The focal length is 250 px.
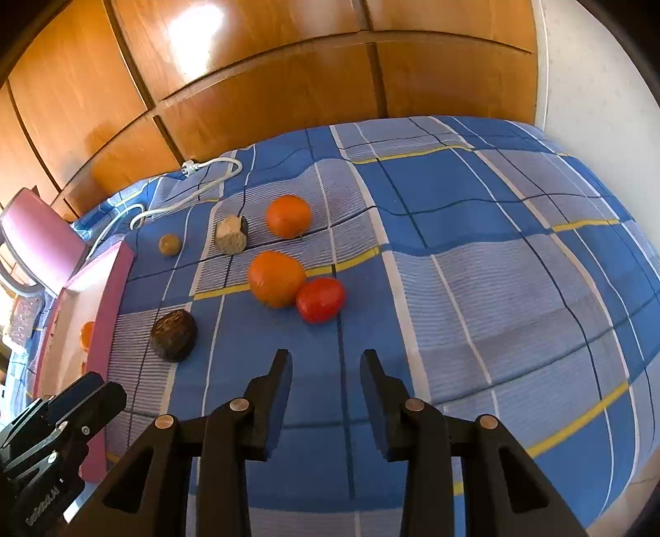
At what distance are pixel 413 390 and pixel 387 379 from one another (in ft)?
0.13

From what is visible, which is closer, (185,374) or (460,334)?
(460,334)

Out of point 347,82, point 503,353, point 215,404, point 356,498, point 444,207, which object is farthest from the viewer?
point 347,82

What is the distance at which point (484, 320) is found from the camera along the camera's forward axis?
13.4 centimetres

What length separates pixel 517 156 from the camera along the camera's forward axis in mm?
230

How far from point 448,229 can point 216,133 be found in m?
0.41

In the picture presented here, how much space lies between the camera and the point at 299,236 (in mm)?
218

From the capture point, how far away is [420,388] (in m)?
0.12

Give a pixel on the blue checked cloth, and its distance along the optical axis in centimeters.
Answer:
(474, 231), 17.6 centimeters

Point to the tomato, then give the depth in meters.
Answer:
(321, 300), 0.151 meters

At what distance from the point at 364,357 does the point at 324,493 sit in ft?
0.25

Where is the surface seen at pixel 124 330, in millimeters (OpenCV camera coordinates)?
(-208, 43, 202)

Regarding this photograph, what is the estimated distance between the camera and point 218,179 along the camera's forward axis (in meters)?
0.32

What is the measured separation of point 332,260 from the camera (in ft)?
0.63

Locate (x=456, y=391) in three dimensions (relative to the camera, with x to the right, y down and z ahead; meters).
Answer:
(0.067, 0.052, 0.109)

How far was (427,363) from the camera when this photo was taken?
12.3cm

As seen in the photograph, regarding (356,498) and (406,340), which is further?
(406,340)

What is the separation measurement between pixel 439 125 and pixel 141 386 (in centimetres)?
48.6

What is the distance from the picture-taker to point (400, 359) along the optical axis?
0.13 metres
